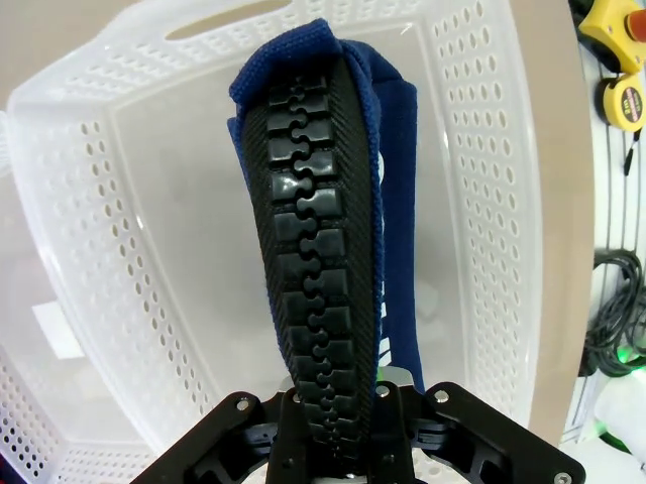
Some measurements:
Would you say the point at (120, 413) sits under 16 centimeters away from the camera? True or false?
false

What's the range from the camera to the point at (449, 407) in centimetres?
9.4 centimeters

Say the depth of the point at (235, 360). Use centimetres.
23.8 centimeters

How far into the scene is the point at (336, 241), counting from the camera in centimetres?
6.6 centimeters

I want to know how far the point at (407, 282) is from the point at (168, 38). Use centimetres.
14.9 centimeters

